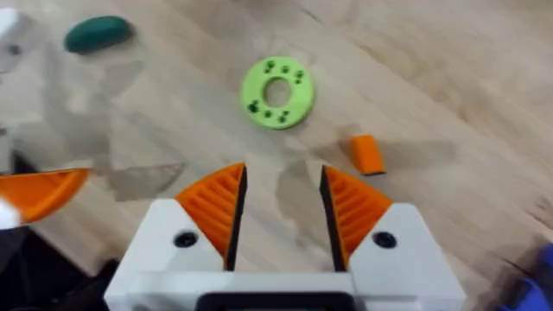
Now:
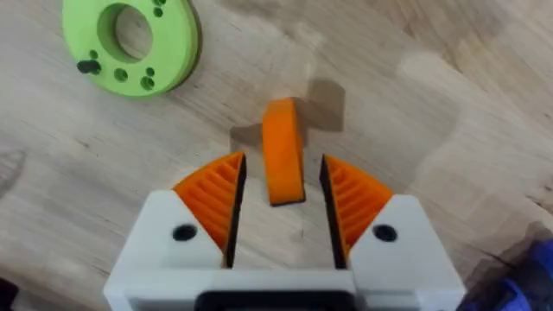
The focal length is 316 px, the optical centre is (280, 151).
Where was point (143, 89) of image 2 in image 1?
[278, 122]
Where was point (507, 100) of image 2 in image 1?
[501, 144]
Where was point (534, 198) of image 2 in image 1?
[533, 214]
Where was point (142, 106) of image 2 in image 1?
[269, 136]
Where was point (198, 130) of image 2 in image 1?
[302, 154]
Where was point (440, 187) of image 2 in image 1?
[464, 202]
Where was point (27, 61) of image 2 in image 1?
[206, 106]
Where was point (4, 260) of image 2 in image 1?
hidden
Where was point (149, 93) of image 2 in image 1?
[281, 125]
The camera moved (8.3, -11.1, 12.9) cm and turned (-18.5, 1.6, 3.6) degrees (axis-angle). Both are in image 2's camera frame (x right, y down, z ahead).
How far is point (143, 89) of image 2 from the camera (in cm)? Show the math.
Match in image 1: (278, 122)
Lens distortion: small
Corrected for the turn = (278, 122) rotated by (18.5, -1.6, -3.6) degrees = (263, 13)
Shift in x = 263 − 143 = 120 px
Pixels from centre = 263 − 280 = -17 px
Depth = (focal length × move right − pixels from centre × move ahead) ÷ shift = (316 × 8.3 − (-17) × 12.9) ÷ 120 = (2622.8 − (-219.3)) ÷ 120 = 2842.1 ÷ 120 = 23.7 cm
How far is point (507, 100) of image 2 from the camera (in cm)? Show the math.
Match in image 1: (501, 144)
Lens distortion: small
Corrected for the turn = (501, 144) rotated by (18.5, -1.6, -3.6) degrees = (498, 24)
Shift in y = 24 − 100 = -76 px
Pixels from centre = 24 − 151 = -127 px
Depth = (focal length × move down − pixels from centre × move ahead) ÷ shift = (316 × (-11.1) − (-127) × 12.9) ÷ (-76) = (-3507.6 − (-1638.3)) ÷ (-76) = -1869.3 ÷ (-76) = 24.6 cm
